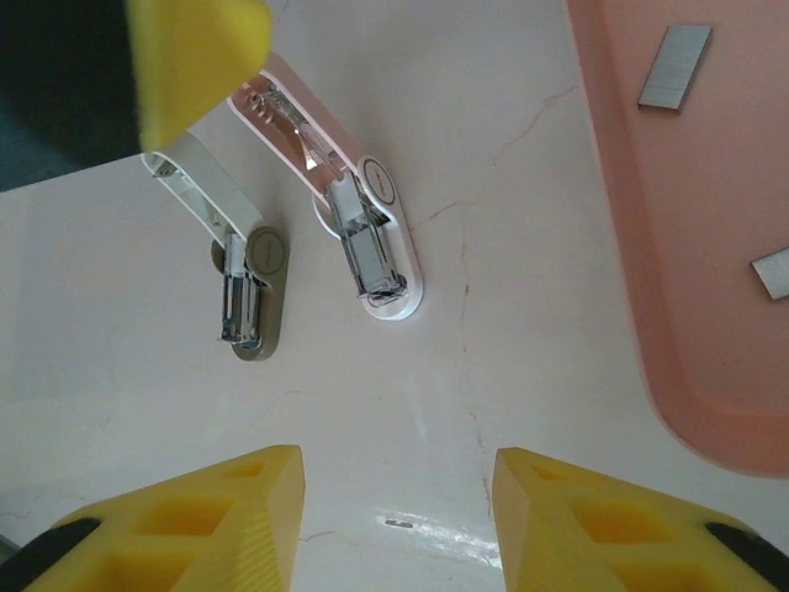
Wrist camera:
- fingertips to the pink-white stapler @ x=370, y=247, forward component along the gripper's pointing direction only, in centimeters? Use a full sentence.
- The approach-axis offset between the TCP and the pink-white stapler @ x=370, y=247 is 11.3 cm.
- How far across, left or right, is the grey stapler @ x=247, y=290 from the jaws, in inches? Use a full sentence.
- The left/right gap between the gripper fingers and the grey stapler @ x=247, y=290 measures 2.8 in left.
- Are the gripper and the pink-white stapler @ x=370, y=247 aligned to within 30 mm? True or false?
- True
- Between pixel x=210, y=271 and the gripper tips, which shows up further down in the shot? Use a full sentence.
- The gripper tips are further down in the shot.
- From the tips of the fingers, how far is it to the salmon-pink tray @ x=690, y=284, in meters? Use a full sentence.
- The Euclidean distance from the gripper fingertips to the salmon-pink tray @ x=690, y=284 is 0.112 m.
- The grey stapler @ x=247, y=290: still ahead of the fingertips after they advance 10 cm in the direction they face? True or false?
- True
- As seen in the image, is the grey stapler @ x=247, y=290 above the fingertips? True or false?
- True.
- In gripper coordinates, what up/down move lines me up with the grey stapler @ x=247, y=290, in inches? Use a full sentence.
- For the arm to point straight at the grey stapler @ x=247, y=290, its up/down shift in the gripper's own frame is 1.1 in down.
